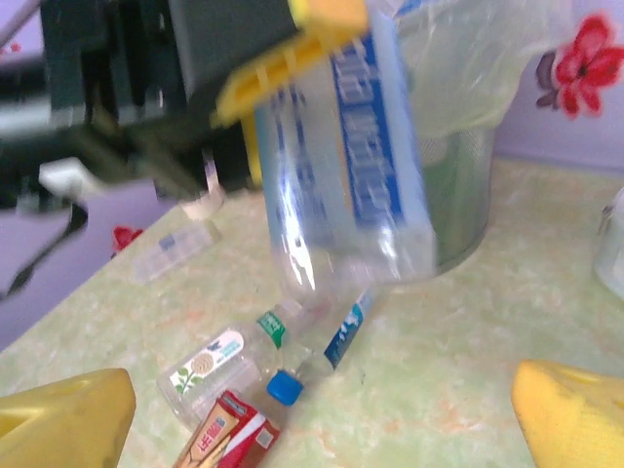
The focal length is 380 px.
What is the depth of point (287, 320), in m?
0.41
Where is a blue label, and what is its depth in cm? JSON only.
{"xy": [373, 187], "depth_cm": 12.8}
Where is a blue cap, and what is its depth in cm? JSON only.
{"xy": [285, 387], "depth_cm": 35.2}
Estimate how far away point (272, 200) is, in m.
0.14
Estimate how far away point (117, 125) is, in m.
0.11
